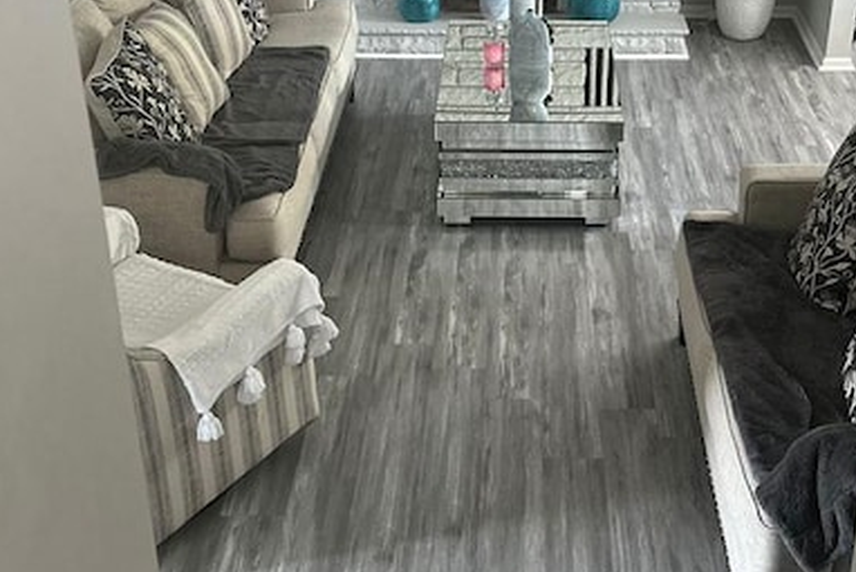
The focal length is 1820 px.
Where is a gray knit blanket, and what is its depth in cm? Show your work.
Pixel: (783, 389)
Edges: (729, 223), (836, 555)
Size in the image = √((836 − 729)² + (555 − 223)²) = 349 px
Physical size ≈ 79.1 cm
Distance from the camera = focal length × physical size ÷ size in the image = 1820 × 79.1 ÷ 349 = 412.5 cm
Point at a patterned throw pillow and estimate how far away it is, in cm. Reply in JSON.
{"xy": [854, 218], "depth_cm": 439.4}
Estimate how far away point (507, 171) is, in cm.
564.2
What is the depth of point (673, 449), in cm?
464.5
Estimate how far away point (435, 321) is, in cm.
519.1
